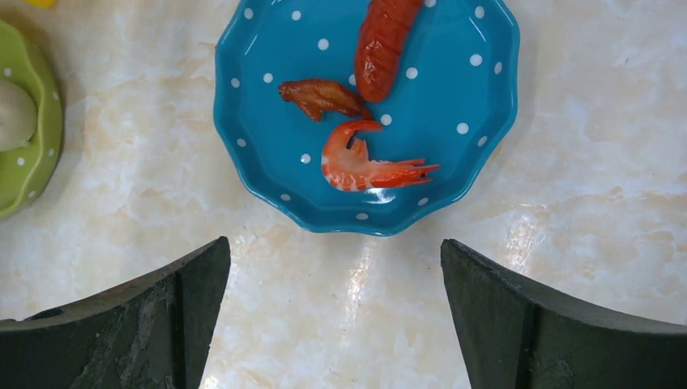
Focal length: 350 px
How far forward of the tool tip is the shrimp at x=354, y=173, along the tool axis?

7.7 centimeters

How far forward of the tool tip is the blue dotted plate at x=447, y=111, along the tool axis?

10.4 centimeters

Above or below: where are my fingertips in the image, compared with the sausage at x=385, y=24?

below

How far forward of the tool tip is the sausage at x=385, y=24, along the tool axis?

12.9 centimeters

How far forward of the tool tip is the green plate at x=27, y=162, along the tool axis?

13.7 centimeters

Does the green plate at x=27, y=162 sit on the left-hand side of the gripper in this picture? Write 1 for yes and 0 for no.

1

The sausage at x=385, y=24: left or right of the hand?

right

